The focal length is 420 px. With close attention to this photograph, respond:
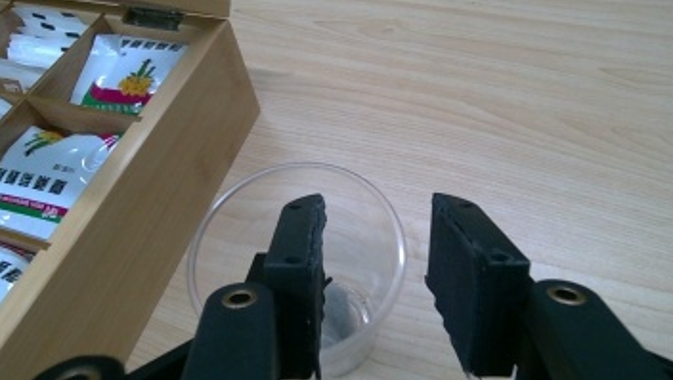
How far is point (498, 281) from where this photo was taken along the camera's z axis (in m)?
0.073

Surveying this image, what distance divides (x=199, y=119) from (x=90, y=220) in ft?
0.271

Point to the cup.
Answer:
(253, 218)

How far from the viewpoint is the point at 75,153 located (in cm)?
20.1

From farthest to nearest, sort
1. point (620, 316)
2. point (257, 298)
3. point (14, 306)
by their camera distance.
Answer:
point (620, 316), point (14, 306), point (257, 298)

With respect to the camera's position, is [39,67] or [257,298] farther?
[39,67]

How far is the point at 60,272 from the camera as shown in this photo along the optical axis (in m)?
0.164

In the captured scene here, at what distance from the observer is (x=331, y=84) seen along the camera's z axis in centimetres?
30.8

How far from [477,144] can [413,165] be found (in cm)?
4.4

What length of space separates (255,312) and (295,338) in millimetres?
14

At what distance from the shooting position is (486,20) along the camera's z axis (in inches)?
13.05

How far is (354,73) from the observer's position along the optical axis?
0.312m

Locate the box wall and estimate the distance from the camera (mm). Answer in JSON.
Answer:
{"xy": [146, 228], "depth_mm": 208}

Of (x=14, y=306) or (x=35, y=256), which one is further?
(x=35, y=256)

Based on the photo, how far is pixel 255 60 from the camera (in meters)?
0.331

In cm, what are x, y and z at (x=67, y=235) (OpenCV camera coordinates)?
(-10.9, 1.9, 16.9)

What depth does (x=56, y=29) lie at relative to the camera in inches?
10.44

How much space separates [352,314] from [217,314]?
0.157 metres

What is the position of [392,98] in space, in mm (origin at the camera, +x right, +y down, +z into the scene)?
(40, -65, 295)
